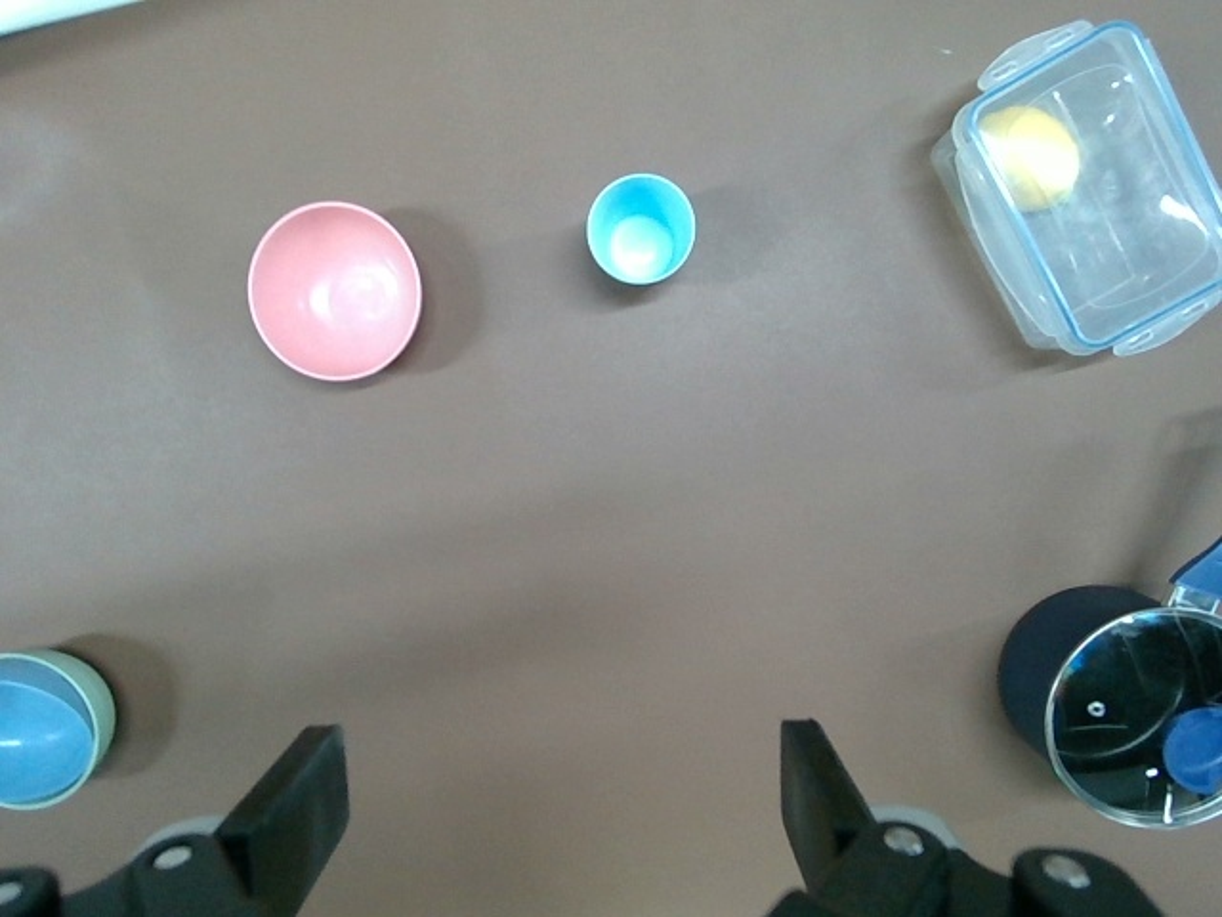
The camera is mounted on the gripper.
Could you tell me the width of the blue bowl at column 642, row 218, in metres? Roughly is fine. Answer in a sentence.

For the blue bowl at column 642, row 218, the width is 0.08 m.

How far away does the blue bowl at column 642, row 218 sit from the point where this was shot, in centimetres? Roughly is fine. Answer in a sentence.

The blue bowl at column 642, row 218 is at a depth of 59 cm.

